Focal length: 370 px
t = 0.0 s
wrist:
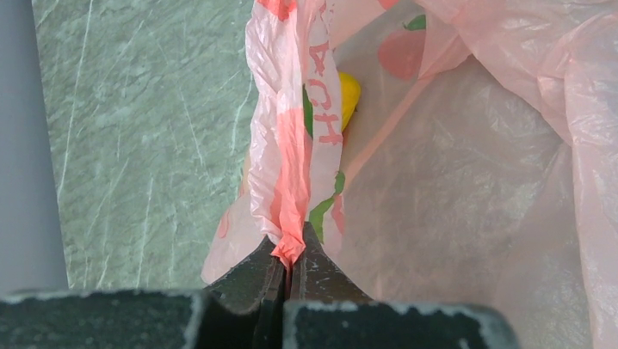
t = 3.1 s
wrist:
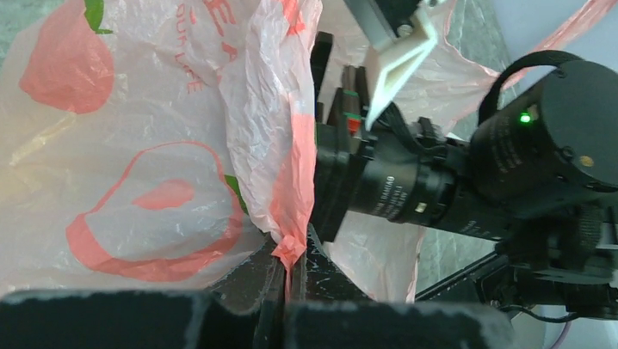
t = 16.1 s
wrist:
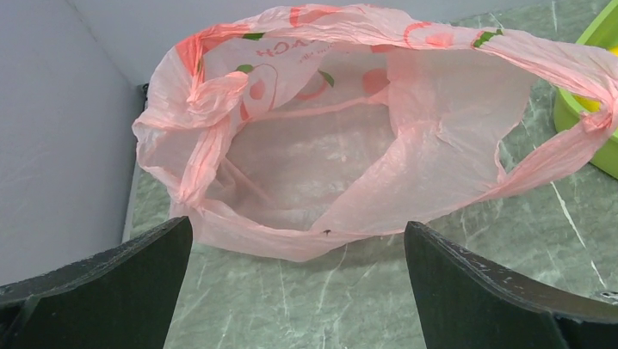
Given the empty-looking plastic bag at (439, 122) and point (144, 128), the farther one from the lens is the empty-looking plastic bag at (439, 122).
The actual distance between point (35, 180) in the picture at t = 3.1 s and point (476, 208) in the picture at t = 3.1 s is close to 257mm.
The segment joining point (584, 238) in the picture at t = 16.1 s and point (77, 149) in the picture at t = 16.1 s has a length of 580mm.
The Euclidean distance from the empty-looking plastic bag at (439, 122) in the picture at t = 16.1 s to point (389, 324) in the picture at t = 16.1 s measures 211mm.
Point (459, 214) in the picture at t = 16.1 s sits 409mm from the camera.
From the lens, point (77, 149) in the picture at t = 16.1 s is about 455mm away.
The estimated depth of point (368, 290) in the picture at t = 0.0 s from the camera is 292mm.
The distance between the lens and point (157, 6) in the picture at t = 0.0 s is 413mm.
